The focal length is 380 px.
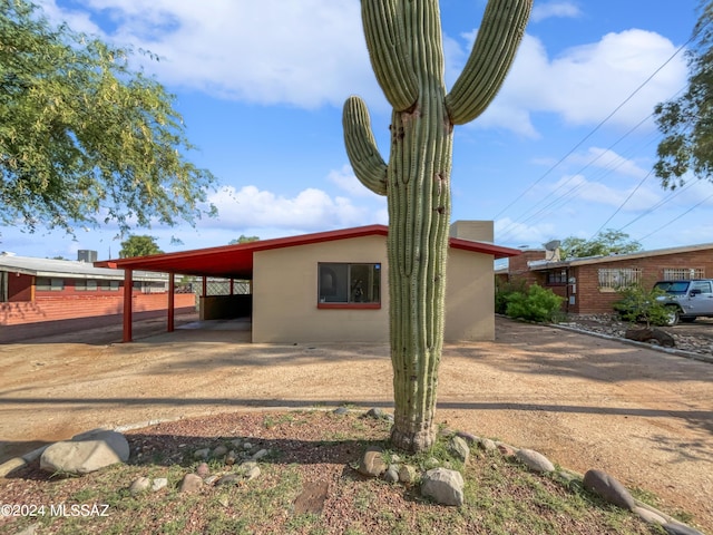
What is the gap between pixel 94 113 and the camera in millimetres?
6453

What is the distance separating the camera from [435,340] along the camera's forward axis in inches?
118

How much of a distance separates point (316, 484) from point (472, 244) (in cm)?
812

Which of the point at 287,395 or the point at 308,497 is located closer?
the point at 308,497

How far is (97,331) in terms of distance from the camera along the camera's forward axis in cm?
1327

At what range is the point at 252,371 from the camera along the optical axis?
6742 mm

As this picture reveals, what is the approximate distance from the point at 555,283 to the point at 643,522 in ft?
60.2

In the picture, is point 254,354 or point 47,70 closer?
point 47,70

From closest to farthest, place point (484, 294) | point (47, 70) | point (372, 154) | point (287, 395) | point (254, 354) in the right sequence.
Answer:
point (372, 154)
point (287, 395)
point (47, 70)
point (254, 354)
point (484, 294)

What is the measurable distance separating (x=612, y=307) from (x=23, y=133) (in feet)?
63.9

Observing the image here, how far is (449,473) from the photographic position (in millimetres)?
2617

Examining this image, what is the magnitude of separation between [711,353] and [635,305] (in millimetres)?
3441

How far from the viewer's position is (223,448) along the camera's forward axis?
10.5ft

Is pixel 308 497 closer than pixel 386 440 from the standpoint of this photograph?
Yes

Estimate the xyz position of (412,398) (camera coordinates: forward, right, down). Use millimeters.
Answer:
(3006, 449, 1046)

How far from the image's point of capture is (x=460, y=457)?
3002 mm

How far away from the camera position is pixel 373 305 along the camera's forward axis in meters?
9.88

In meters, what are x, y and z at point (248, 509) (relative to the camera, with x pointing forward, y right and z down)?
(2.40, -0.69, 1.55)

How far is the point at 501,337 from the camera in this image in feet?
35.4

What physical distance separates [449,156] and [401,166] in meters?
0.42

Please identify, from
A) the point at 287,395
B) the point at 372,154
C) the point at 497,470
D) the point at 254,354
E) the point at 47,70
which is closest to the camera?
the point at 497,470

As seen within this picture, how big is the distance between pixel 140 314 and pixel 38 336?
7614 millimetres

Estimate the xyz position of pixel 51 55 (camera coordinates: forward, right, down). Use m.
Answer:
(6.21, -5.03, -3.51)
